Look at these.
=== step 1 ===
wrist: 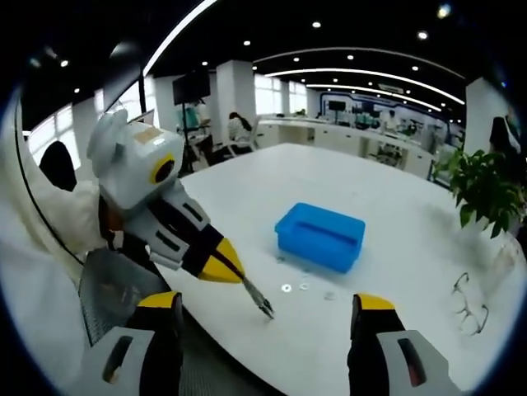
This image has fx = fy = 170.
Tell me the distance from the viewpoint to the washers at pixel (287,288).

The washers at pixel (287,288) sits about 277 mm away.

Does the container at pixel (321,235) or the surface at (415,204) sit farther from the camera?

Looks like the surface at (415,204).

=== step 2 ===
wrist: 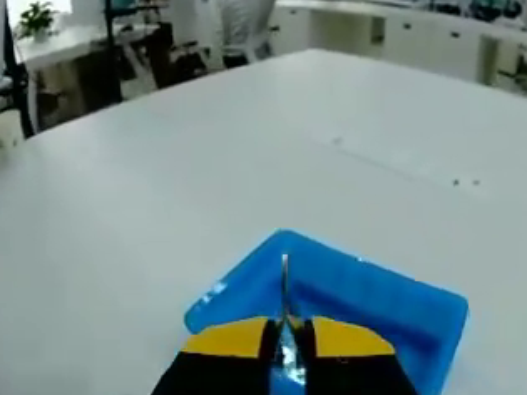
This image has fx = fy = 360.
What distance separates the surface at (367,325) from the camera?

About 268 mm.

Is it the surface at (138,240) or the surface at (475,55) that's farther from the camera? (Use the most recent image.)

The surface at (475,55) lies farther out.

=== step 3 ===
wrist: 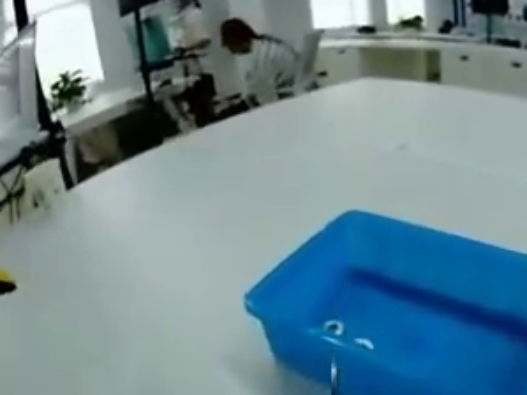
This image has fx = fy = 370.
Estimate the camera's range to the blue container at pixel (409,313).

Around 234 mm.

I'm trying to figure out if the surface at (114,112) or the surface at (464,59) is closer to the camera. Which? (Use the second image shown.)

The surface at (114,112) sits closer.

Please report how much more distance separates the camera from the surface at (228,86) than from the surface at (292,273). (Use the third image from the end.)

That's about 2939 mm.

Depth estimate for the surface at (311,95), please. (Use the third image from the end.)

Looks like 5315 mm.

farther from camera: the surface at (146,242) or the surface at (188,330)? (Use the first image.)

The surface at (188,330) is farther.

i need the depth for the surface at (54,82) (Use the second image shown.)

2553 mm or so.

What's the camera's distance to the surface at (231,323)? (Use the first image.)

Around 224 mm.

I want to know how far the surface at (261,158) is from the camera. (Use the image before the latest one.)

I'd say 511 mm.

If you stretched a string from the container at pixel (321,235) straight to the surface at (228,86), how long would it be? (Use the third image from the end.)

Looks like 4274 mm.

